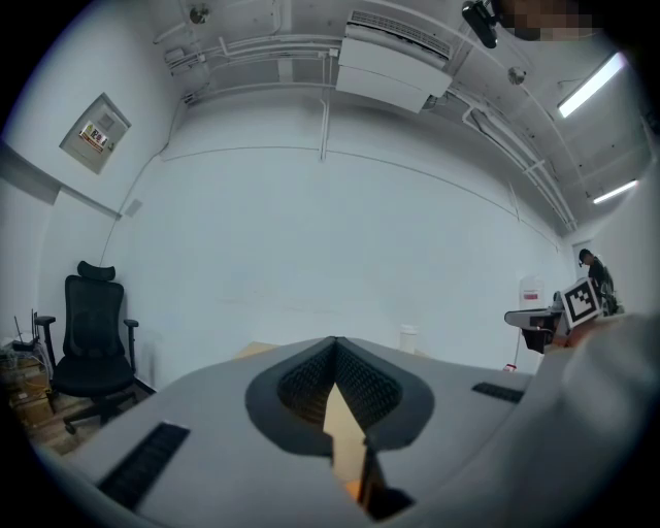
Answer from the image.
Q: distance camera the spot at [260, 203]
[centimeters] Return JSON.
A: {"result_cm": 92.0}
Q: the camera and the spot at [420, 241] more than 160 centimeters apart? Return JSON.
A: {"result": false}
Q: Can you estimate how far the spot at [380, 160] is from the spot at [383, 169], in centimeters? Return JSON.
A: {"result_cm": 9.9}
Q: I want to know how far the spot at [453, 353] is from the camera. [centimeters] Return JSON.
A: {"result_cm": 90.4}
